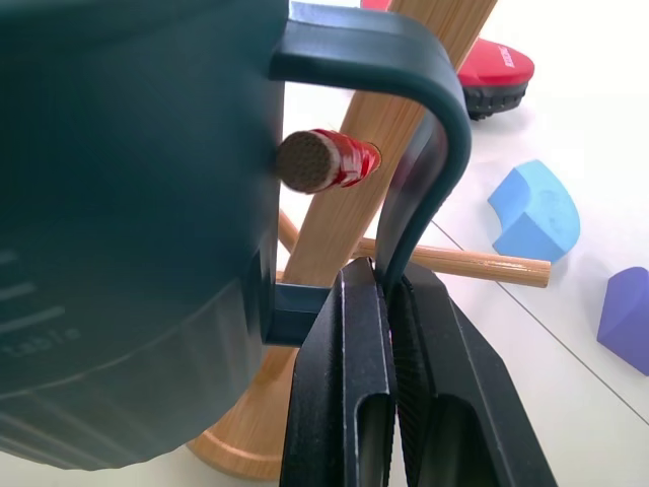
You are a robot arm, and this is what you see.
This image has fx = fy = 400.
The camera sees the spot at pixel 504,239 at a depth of 29 centimeters.
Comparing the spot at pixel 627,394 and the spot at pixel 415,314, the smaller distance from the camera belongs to the spot at pixel 415,314.
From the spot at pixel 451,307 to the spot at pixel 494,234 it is 26 centimeters.
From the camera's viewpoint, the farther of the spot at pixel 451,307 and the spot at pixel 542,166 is the spot at pixel 542,166.
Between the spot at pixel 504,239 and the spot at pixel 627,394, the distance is 13 centimeters.
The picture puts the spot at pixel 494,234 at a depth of 31 centimeters.
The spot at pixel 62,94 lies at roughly 4 centimeters from the camera.
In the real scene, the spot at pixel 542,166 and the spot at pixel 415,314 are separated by 29 centimeters, point to point.
